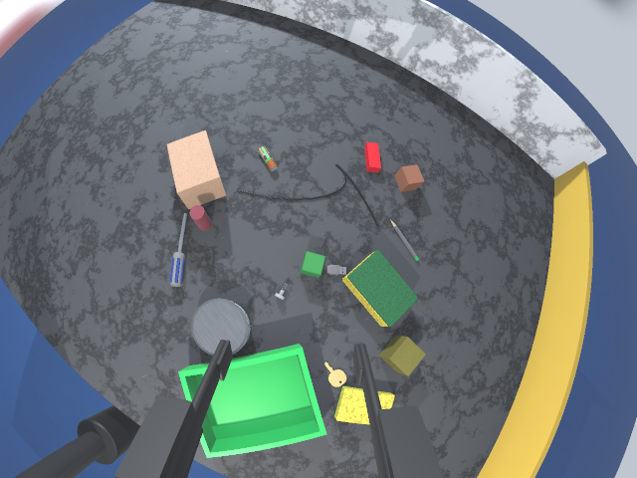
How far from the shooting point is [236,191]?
1.511ft

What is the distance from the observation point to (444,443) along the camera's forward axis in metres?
0.39

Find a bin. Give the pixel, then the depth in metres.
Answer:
[258, 403], 0.371 metres

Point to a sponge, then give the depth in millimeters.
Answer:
(380, 289), 413 millimeters

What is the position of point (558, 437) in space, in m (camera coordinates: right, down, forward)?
(1.738, 1.436, 1.120)

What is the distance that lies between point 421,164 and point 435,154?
0.173 feet

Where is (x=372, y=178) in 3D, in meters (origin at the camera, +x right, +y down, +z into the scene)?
(0.101, -0.112, 0.509)

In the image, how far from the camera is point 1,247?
1.109 feet

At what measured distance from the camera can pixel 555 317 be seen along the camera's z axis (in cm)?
44.4

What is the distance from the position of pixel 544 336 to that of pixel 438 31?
728 mm

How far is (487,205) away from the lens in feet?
1.78

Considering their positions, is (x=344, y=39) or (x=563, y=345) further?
(x=344, y=39)

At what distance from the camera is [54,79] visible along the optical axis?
1.26 m

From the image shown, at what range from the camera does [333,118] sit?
536mm

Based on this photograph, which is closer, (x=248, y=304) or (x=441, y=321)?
(x=248, y=304)

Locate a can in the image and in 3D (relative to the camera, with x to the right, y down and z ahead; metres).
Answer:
[220,325], at (-0.138, 0.121, 0.366)

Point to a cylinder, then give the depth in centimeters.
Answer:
(200,217), 38.2 centimeters

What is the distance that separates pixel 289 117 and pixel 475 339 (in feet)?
1.85

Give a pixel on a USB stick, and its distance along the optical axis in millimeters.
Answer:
(335, 270), 441 millimeters

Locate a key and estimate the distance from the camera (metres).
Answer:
(335,376), 0.400 metres

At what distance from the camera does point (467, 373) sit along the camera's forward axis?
43.4 cm

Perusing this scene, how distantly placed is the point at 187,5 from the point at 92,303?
0.88 metres

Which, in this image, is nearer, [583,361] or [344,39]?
[344,39]
